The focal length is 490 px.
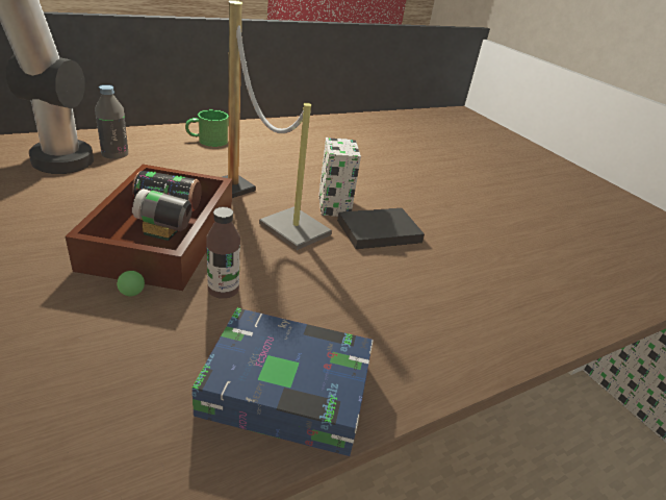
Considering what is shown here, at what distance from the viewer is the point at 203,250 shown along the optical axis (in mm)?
949

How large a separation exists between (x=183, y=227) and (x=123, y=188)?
154 mm

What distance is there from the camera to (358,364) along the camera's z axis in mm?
697

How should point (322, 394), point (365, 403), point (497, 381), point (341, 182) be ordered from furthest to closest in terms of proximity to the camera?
point (341, 182) → point (497, 381) → point (365, 403) → point (322, 394)

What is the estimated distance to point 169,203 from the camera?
3.052ft

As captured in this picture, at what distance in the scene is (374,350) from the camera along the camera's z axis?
0.806 metres

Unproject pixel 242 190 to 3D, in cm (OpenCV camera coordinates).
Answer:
(-21.3, -14.1, 116.4)

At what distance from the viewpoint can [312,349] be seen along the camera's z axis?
70.9 cm

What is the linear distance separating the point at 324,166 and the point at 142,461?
2.391ft

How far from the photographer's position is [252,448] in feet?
2.082

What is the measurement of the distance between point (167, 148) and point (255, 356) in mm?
842

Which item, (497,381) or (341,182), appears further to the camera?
(341,182)

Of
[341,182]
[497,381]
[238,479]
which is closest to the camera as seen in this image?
[238,479]

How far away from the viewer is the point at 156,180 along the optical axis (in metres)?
0.985

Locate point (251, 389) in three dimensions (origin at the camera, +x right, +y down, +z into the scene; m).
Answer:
(-0.106, 0.180, 0.639)

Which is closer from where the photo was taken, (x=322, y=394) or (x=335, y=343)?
(x=322, y=394)

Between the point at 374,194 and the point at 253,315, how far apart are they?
60.7 centimetres

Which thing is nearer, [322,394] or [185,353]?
[322,394]

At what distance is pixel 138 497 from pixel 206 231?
0.498 m

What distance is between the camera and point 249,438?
2.121 ft

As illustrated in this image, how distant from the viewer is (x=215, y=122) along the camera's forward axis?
1337 mm

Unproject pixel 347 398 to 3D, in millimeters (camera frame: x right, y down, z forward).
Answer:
(18, 194, 645)

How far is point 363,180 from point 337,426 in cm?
81.6
